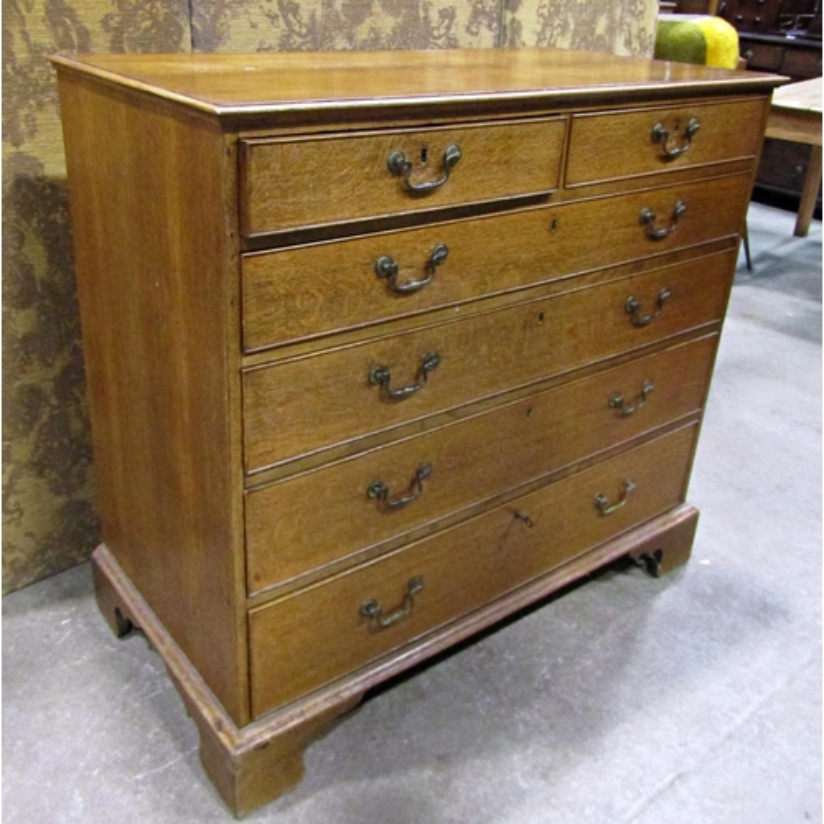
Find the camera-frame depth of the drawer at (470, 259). around 233.0 cm
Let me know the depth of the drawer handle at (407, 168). around 214.7 cm
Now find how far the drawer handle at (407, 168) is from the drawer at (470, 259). around 24.2 cm
